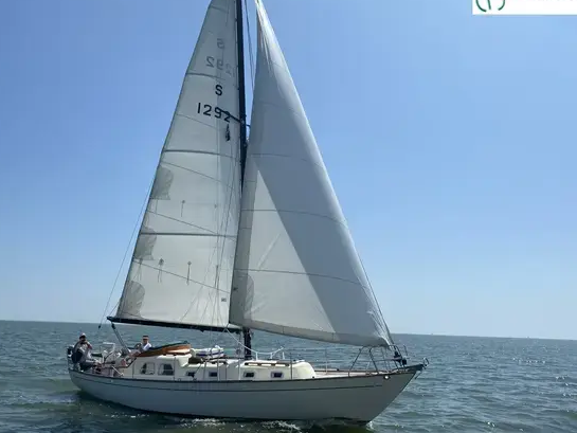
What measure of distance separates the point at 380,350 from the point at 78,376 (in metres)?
12.3

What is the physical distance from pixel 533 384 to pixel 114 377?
2684cm

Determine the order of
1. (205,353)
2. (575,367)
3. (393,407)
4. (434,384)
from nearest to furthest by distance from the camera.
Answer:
1. (205,353)
2. (393,407)
3. (434,384)
4. (575,367)

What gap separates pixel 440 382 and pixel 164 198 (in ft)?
71.1

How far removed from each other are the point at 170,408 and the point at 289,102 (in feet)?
35.8

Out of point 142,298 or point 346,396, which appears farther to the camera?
point 142,298

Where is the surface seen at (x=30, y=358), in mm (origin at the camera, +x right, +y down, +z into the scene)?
(-19841, 10882, 39531)

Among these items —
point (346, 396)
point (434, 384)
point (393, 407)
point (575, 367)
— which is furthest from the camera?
point (575, 367)

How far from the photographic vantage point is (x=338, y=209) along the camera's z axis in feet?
54.9

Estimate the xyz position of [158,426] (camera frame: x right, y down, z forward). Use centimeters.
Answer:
(-412, 662, 1644)

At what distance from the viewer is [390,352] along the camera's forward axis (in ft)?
52.2

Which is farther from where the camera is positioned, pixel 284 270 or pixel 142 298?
pixel 142 298

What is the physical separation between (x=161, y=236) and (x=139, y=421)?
6.47 meters

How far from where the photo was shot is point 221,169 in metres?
19.8

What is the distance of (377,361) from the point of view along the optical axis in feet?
52.6

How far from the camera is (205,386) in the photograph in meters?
16.2

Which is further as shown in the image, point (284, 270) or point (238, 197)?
point (238, 197)

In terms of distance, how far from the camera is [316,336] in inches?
617

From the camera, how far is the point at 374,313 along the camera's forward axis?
15734 mm

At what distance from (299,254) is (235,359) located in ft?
14.9

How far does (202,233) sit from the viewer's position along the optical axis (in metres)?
19.5

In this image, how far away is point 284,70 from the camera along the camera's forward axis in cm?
1840

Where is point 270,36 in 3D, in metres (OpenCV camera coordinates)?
(-0.65, -6.50, 18.57)
